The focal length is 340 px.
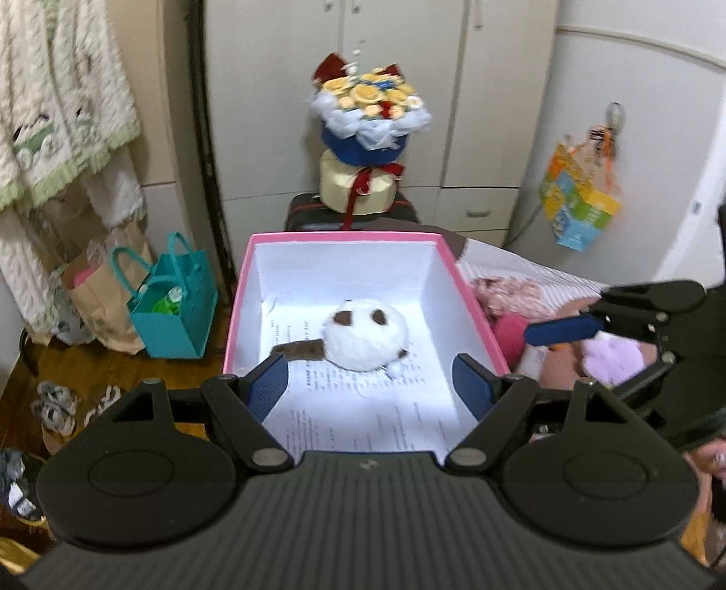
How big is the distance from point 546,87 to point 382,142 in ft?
2.55

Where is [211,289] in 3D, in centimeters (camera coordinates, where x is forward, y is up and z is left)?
(101.8, -3.0, 50.1)

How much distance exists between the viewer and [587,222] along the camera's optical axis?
2.428 feet

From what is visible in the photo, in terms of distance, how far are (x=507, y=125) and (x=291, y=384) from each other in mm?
1045

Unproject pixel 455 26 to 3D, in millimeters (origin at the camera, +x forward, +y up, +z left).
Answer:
(733, 714, -251)

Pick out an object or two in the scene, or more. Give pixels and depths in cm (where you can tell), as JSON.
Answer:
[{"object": "flower bouquet", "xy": [368, 123], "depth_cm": 62.6}, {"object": "teal bag", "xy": [177, 309], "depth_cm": 82.0}, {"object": "dark suitcase", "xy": [309, 213], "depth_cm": 86.1}, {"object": "pink box", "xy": [472, 291]}, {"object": "lilac plush", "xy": [608, 359], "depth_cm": 33.8}, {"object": "white plush panda", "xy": [363, 336], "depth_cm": 31.4}]

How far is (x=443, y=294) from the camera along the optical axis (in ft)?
1.15

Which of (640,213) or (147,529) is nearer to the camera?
(147,529)

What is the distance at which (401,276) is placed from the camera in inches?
15.54

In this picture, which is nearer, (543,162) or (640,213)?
(640,213)

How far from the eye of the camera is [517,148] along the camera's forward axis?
103.9 centimetres

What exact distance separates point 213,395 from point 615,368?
17.34 inches

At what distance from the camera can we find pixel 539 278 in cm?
53.9

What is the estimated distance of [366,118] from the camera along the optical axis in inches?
24.60

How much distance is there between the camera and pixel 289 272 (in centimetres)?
37.2

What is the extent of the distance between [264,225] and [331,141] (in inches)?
16.92

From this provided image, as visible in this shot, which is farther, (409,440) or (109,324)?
(109,324)

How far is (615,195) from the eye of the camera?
2.299ft
